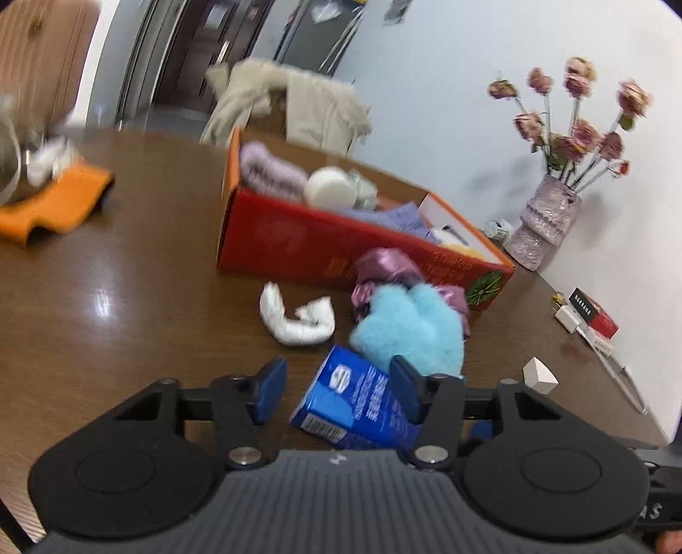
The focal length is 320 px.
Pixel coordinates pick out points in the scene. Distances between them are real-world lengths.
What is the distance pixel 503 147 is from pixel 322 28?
2300mm

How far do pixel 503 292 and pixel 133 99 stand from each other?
4119 millimetres

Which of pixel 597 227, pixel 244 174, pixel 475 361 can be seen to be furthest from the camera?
pixel 597 227

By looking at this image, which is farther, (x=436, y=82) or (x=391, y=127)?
(x=391, y=127)

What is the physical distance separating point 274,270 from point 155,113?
14.432 ft

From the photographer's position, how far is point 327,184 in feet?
1.22

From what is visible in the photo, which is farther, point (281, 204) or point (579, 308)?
point (579, 308)

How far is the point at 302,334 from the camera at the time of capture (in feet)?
0.65

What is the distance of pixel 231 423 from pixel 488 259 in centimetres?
38.6

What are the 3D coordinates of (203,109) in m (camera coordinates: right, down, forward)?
(-1.905, -2.440, 3.672)

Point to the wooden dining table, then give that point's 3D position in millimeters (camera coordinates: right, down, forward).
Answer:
(127, 298), at (-139, 10, 175)

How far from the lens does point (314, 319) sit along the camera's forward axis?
0.22 metres

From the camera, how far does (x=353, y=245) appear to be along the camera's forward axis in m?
0.25

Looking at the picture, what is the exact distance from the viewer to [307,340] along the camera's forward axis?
20.0 centimetres

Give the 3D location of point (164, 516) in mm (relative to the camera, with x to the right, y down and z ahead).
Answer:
(-30, 40, 37)

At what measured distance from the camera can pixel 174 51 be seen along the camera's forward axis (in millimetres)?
2979

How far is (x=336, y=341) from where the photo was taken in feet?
0.75

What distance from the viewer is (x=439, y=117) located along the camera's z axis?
1.21 m
